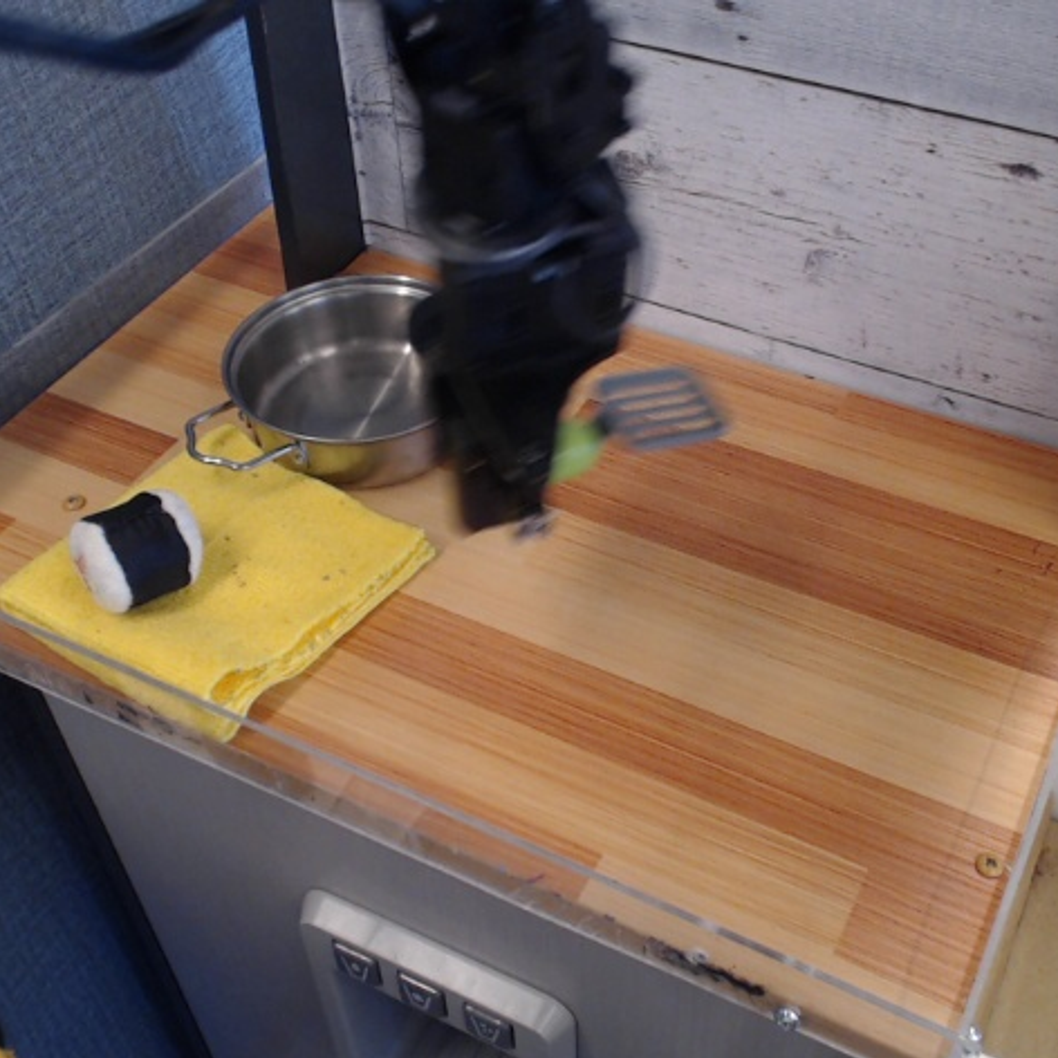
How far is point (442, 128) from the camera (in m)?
0.32
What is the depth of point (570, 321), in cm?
36.3
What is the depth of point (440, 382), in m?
0.41
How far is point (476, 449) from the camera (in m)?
0.37
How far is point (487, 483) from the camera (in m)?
0.38
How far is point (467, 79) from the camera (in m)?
0.31
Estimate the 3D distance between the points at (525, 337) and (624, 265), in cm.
3.3
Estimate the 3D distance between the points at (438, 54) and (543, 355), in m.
0.08
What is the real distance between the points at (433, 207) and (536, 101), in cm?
5.0
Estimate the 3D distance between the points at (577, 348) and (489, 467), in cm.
4.1
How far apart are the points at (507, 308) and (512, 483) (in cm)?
4.7
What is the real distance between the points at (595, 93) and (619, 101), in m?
0.01
